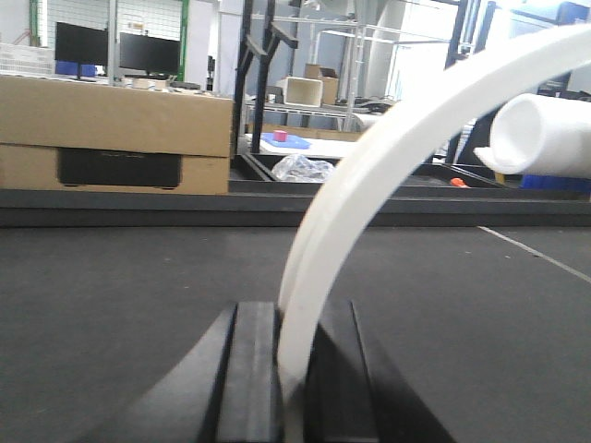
closer one? point 200,96 / the white curved pipe at pixel 379,165 Answer: the white curved pipe at pixel 379,165
Does the box at pixel 111,120 lie beyond 60 cm of the camera? True or false? Answer: true
Compared with point 223,423, is point 410,317 closer to the camera? True or false? Answer: false
Work out how far point 307,340 is from the box at pixel 111,120. Answer: 93.5 cm
